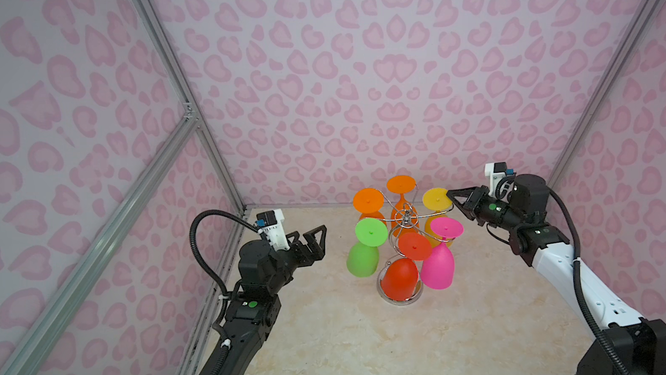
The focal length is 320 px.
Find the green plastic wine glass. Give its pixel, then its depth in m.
(371, 233), 0.713 m
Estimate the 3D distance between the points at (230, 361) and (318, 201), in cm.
83.6
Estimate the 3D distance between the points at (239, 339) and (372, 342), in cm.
45.3
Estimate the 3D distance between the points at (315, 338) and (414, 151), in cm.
68.3
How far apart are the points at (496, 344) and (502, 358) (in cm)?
3.8
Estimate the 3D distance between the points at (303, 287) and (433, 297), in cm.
40.9
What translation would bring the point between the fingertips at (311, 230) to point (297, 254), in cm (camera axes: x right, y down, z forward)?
-1.2, 5.4, -8.7
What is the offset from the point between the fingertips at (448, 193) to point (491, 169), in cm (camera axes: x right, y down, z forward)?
8.8, -4.9, -4.9
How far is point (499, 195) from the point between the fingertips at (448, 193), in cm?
13.0
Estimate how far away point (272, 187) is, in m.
1.203
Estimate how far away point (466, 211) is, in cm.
70.6
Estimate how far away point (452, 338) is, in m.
0.900
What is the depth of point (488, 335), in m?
0.903
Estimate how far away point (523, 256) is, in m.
0.629
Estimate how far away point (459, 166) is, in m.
1.137
